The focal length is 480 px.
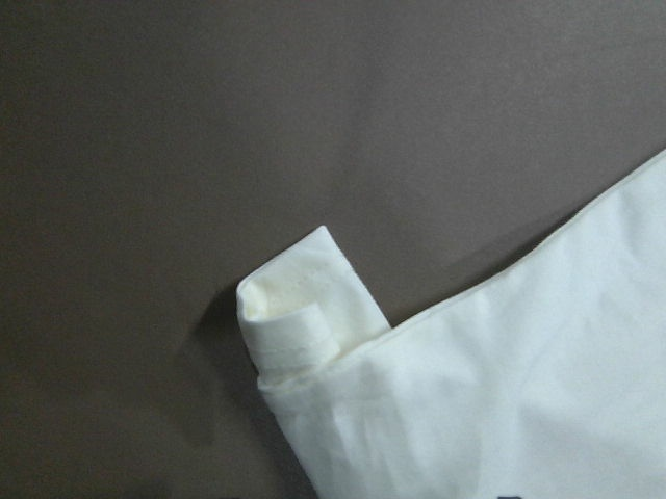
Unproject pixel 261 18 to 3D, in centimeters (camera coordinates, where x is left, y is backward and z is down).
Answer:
(2.5, -16.5, -8.0)

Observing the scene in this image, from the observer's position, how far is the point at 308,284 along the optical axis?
170 mm

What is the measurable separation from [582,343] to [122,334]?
17.3 centimetres

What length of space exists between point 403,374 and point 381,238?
0.162ft

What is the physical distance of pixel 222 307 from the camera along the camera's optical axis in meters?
0.17

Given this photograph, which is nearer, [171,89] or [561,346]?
[171,89]

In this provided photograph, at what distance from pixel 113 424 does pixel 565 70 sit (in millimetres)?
209

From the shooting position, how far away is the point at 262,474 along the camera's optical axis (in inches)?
6.92

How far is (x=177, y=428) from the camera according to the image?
17.0 centimetres

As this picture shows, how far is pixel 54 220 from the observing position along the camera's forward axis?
0.16m

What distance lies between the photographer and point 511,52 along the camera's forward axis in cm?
18.0

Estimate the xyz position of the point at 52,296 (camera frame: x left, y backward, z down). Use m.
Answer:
(0.093, -0.161, 0.015)

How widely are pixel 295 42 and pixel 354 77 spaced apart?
24 millimetres

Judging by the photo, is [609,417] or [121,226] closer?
[121,226]

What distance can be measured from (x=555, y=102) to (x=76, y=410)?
0.675ft

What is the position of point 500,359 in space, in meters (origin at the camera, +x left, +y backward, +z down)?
(-0.063, -0.184, 0.041)

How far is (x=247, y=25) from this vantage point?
6.49 inches

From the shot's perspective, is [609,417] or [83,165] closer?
[83,165]

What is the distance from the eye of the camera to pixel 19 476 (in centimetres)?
16.3

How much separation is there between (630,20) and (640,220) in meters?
0.08

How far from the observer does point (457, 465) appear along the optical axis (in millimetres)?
179
